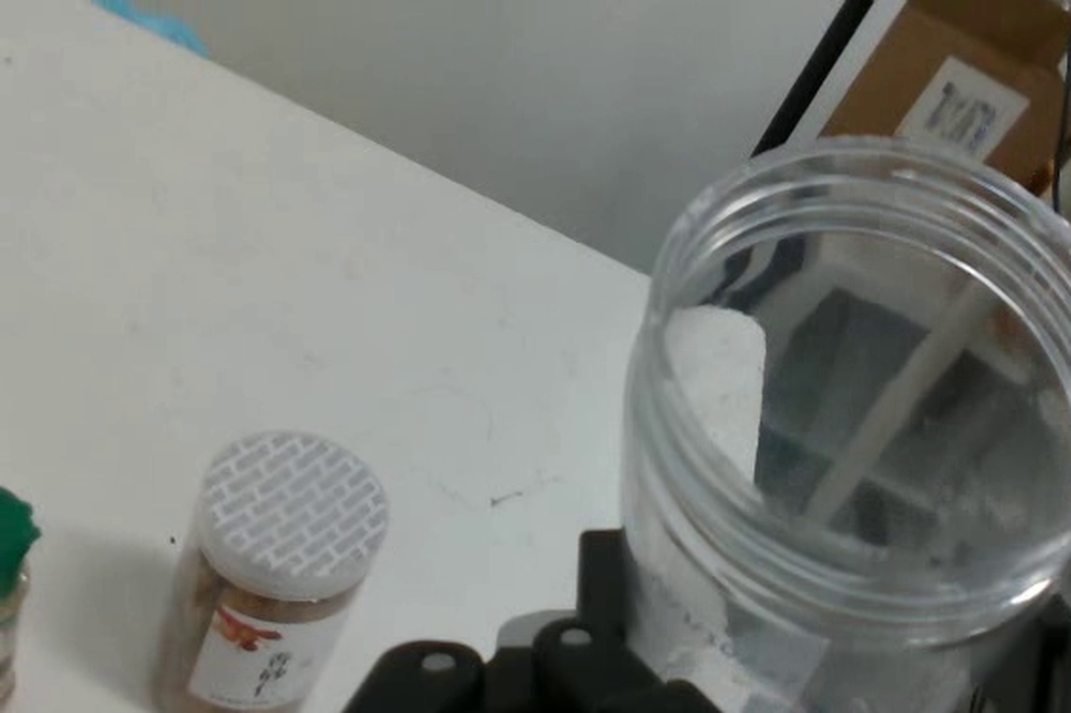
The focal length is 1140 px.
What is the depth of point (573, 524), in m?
0.61
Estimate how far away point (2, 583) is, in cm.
37.0
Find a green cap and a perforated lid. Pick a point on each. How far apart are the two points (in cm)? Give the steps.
Green cap: at (19, 531), depth ≈ 36.8 cm
Perforated lid: at (292, 512), depth ≈ 39.5 cm
Gap in the image plane ≈ 7.9 cm
Depth gap = 39.5 - 36.8 = 2.7 cm
Straight-line distance = √(gap in the image plane² + depth gap²) = √(7.9² + 2.7²) = 8.3 cm
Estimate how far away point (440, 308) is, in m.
0.69
